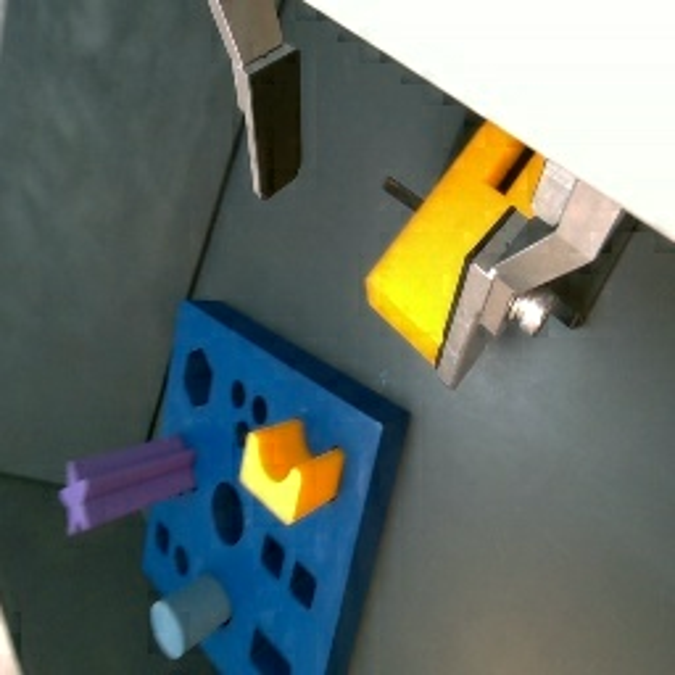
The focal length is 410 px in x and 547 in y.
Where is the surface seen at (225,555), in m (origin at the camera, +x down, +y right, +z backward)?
(0.145, -0.094, -0.371)

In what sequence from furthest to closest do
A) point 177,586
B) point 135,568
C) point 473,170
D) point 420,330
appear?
point 135,568, point 177,586, point 473,170, point 420,330

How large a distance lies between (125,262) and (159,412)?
145 millimetres

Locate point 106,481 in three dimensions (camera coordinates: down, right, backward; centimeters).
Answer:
(8.3, -17.6, -32.4)

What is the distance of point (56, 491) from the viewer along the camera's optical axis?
19.98 inches

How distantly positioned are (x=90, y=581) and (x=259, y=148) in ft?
1.541

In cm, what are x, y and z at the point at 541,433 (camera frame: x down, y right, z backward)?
(4.6, 14.1, -27.2)

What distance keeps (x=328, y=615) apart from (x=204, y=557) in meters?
0.141

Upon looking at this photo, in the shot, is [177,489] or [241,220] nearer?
[177,489]

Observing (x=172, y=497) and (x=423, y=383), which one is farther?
(x=172, y=497)

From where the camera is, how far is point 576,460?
0.858 ft

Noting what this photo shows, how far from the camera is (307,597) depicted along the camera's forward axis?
1.085ft

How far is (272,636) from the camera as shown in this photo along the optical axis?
0.341 m

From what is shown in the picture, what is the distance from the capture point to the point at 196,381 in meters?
0.410

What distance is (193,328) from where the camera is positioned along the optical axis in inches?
15.36

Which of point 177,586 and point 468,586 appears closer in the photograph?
point 468,586

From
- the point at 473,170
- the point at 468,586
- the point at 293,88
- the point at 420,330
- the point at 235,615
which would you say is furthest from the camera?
the point at 235,615

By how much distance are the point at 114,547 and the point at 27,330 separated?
21.1 cm

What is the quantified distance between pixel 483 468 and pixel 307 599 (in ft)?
0.522

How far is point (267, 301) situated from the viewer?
40.4 centimetres

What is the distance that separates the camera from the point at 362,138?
344 mm

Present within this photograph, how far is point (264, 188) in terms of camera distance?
6.07 inches

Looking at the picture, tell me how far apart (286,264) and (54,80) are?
9.63 inches
